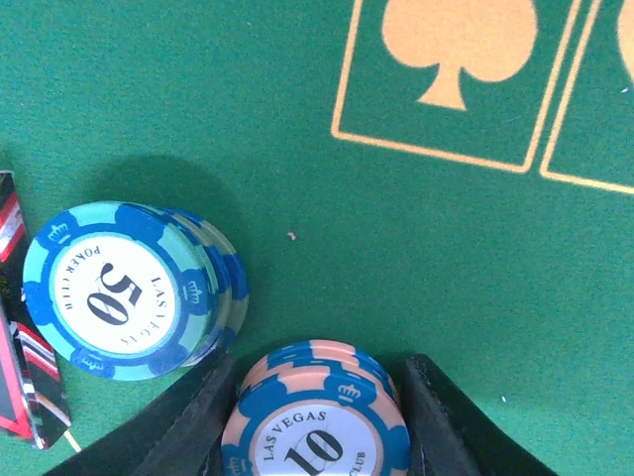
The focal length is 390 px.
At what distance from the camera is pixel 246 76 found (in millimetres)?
80

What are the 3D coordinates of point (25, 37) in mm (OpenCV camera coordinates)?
(-62, -42, 81)

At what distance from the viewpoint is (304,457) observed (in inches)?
3.14

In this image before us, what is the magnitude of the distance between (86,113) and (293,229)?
0.171ft

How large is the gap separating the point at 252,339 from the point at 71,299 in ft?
0.13

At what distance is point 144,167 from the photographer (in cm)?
8.7

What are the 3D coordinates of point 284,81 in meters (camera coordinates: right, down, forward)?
(-0.007, -0.032, 0.080)

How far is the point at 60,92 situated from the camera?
3.29 inches

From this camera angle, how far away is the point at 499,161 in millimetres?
81

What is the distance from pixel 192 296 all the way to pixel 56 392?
5.5cm

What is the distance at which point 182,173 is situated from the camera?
86 mm

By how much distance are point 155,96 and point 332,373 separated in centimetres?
6.9

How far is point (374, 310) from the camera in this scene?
92 millimetres

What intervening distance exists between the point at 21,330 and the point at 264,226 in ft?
0.21

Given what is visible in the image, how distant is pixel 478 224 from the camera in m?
0.09

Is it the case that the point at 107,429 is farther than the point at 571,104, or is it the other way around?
the point at 107,429

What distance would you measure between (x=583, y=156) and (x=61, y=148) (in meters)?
0.11

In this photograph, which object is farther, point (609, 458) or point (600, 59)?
point (609, 458)

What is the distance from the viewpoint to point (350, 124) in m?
0.08

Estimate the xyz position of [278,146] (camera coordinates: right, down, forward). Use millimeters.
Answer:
(-8, -20, 84)
